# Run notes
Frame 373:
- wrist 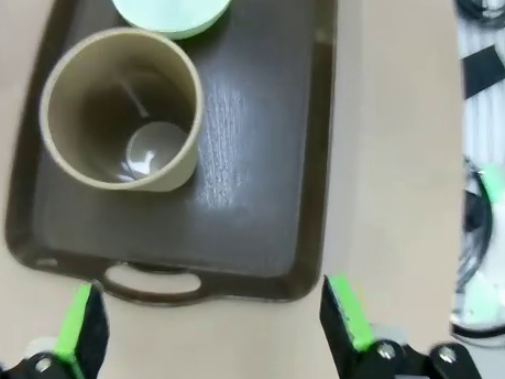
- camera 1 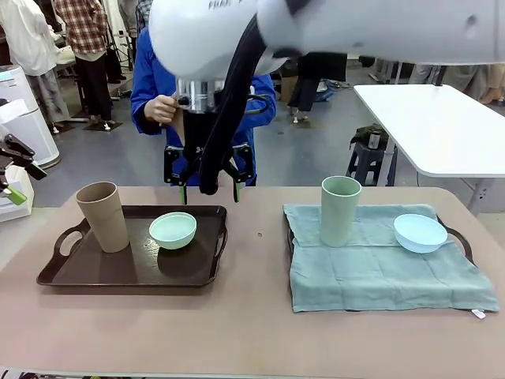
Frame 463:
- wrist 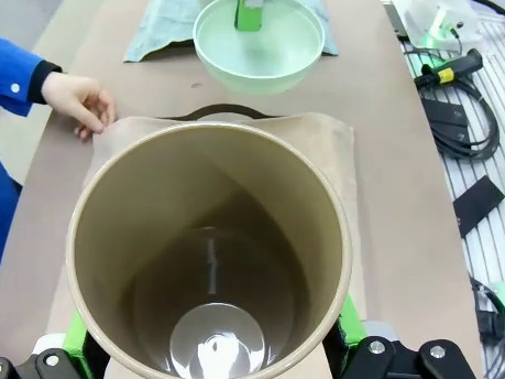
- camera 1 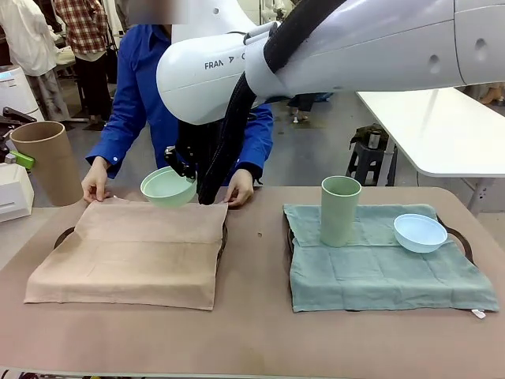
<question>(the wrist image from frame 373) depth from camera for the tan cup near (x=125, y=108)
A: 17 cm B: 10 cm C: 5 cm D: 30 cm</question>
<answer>D: 30 cm</answer>
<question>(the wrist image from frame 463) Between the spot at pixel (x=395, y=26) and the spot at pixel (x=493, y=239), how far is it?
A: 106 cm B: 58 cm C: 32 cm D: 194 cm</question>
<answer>B: 58 cm</answer>
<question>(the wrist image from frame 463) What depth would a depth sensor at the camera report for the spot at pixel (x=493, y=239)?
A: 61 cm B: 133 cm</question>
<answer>A: 61 cm</answer>
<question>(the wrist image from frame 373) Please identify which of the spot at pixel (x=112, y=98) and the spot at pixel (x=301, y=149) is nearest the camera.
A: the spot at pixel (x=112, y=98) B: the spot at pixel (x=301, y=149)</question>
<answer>A: the spot at pixel (x=112, y=98)</answer>
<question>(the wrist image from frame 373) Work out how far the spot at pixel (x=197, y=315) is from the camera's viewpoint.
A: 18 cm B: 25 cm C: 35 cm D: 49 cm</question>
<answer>C: 35 cm</answer>
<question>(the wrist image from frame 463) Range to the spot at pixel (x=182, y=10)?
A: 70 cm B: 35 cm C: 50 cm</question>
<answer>A: 70 cm</answer>
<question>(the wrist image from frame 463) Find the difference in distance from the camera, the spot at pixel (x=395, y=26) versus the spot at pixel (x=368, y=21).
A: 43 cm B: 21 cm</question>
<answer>B: 21 cm</answer>
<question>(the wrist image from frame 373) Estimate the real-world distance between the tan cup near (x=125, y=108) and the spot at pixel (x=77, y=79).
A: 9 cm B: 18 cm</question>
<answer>A: 9 cm</answer>
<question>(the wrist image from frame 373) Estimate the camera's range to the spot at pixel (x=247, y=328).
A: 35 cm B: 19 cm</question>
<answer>A: 35 cm</answer>
